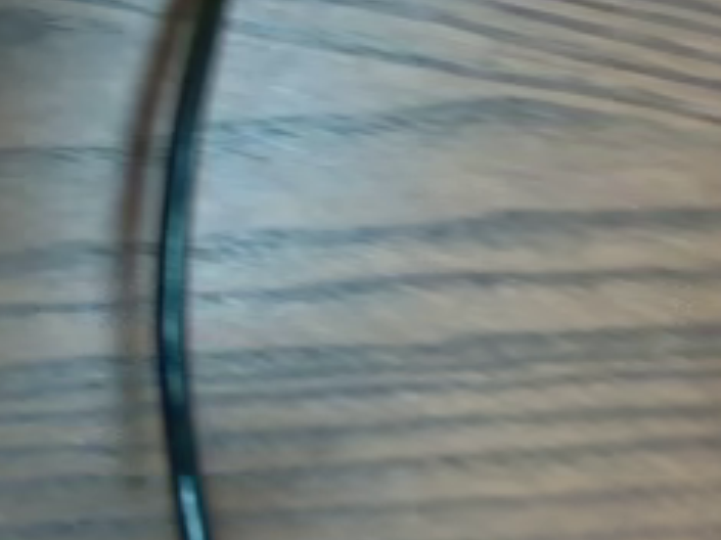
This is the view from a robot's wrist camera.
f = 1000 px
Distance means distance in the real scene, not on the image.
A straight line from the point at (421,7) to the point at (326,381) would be 0.064 m long.
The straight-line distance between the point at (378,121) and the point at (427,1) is 0.021 m.
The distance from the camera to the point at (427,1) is 0.171 m.
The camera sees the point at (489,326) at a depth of 0.181 m.
